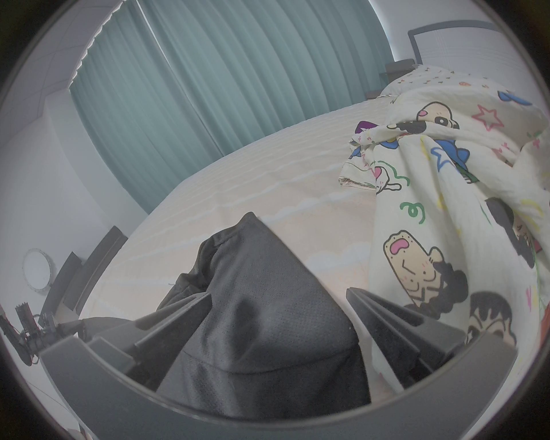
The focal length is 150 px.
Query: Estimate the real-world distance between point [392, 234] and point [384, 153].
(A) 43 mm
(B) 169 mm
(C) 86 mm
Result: C
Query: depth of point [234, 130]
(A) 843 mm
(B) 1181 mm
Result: B
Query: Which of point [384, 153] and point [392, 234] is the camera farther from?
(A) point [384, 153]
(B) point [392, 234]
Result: A
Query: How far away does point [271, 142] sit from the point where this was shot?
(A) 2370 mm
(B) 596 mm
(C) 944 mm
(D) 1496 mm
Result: B
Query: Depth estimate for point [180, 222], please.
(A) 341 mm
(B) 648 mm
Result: A
